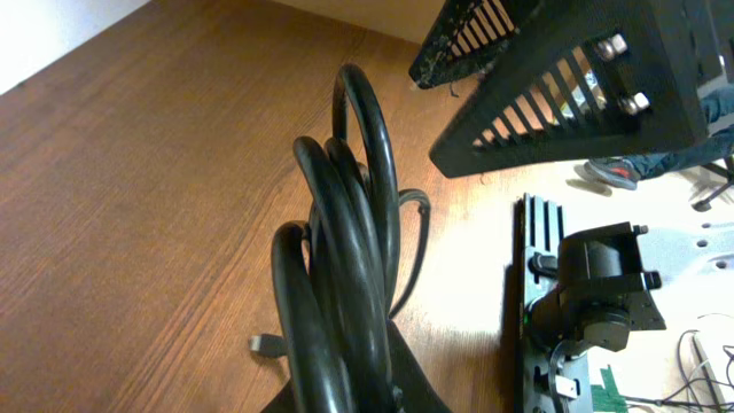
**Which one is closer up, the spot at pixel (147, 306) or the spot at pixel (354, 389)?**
The spot at pixel (354, 389).

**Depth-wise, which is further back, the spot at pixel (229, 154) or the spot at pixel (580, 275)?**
The spot at pixel (229, 154).

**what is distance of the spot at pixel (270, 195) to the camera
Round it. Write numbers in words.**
Nineteen inches.

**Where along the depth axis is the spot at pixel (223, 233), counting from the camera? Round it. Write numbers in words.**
Seventeen inches.

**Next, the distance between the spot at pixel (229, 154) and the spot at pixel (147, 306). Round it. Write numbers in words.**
Nine inches.

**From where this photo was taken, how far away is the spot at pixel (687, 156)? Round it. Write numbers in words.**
Sixty-five inches.

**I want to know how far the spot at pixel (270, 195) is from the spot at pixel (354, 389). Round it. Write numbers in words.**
Seventeen inches.

